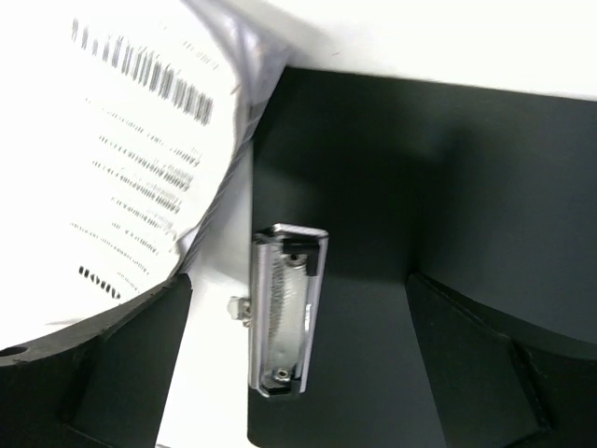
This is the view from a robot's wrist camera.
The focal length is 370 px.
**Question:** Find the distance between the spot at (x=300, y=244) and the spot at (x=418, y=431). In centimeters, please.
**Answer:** 12.9 cm

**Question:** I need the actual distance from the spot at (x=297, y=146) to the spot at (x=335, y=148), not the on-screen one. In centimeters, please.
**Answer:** 1.3 cm

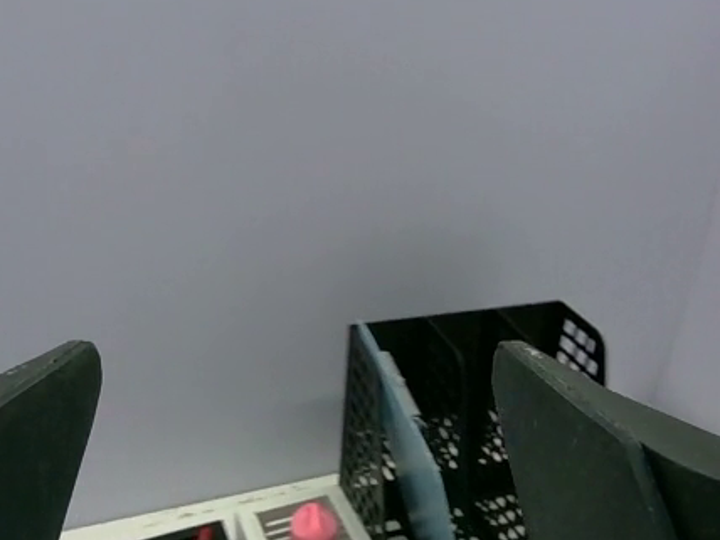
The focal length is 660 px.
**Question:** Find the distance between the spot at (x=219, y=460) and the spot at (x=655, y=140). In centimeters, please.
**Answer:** 65.8 cm

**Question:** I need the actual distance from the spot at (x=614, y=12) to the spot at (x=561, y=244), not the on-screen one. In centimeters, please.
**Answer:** 27.2 cm

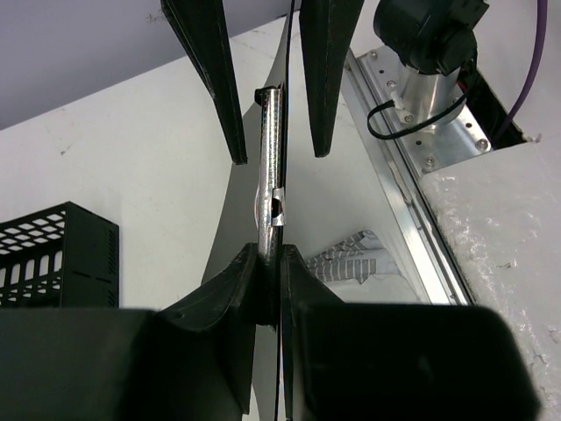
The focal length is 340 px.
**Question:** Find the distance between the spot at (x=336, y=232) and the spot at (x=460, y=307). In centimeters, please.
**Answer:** 36.4 cm

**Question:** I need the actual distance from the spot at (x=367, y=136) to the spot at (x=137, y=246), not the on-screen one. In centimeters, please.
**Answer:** 33.3 cm

